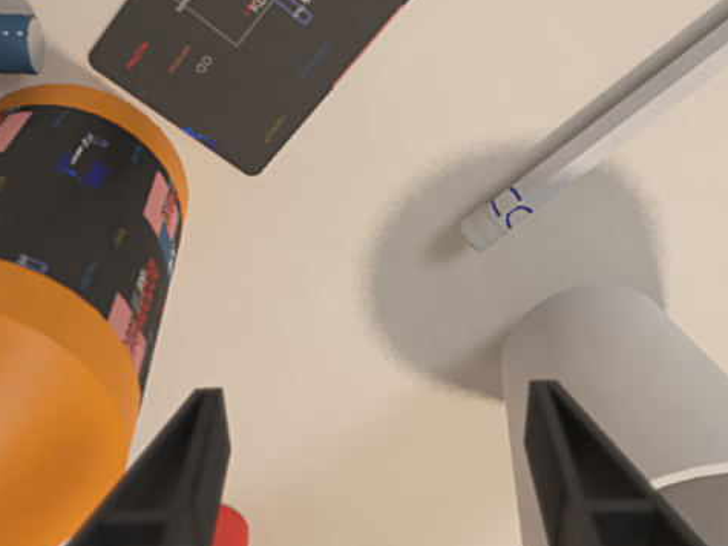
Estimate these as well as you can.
Along the camera's viewing axis, the cup located at (676,442) is 18.4 centimetres out.
The camera is separated from the pencil located at (638,111) by 21.5 centimetres.
The depth of pixel (183,121) is 21.7 centimetres.
Of the pair pixel (336,434) and pixel (69,286), the one farther out is pixel (336,434).
